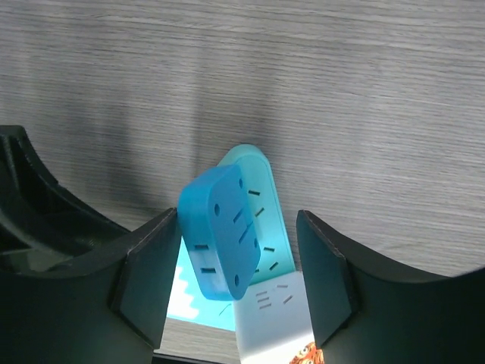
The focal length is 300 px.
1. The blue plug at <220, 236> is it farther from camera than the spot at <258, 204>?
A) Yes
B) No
B)
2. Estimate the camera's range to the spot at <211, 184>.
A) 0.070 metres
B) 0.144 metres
B)
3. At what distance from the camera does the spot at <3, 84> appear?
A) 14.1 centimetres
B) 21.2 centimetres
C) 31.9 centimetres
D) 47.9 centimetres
B)
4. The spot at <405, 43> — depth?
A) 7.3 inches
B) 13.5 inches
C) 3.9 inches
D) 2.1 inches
A)
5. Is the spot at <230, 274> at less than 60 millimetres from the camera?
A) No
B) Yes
A)
